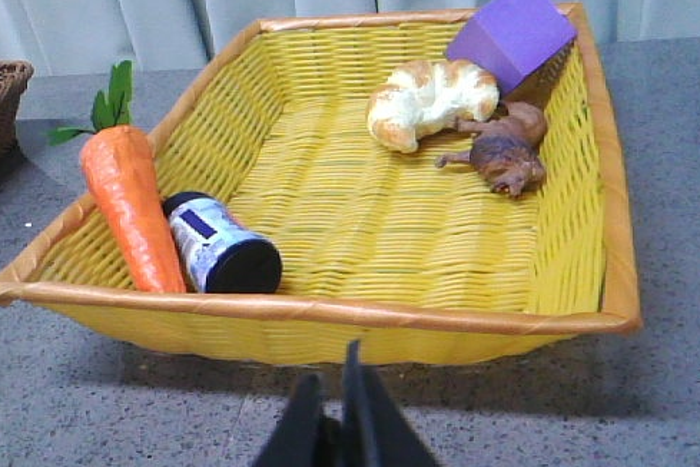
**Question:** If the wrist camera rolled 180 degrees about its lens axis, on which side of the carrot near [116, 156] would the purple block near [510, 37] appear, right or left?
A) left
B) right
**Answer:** A) left

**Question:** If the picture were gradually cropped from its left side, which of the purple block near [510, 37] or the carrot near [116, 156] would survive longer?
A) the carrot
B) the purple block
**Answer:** B) the purple block

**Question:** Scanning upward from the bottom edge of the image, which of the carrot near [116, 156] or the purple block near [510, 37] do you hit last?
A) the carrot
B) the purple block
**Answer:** B) the purple block

